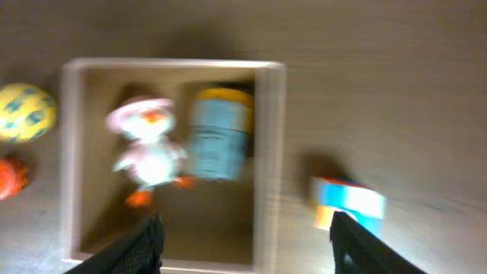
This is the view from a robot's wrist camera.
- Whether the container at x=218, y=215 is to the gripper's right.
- no
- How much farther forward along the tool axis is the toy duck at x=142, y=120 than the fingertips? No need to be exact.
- About 18 centimetres, forward only.
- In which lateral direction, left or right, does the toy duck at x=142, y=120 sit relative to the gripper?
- Left.
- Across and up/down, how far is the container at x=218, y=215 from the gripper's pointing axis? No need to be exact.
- It's 3 centimetres left and 15 centimetres down in the gripper's frame.
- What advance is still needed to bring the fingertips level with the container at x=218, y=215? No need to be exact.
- Roughly 17 centimetres ahead of the tips.
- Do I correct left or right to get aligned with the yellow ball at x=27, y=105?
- Left, I think.
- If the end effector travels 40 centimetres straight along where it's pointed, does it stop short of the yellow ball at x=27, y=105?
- no
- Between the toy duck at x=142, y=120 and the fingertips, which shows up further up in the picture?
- The toy duck at x=142, y=120 is further up in the picture.
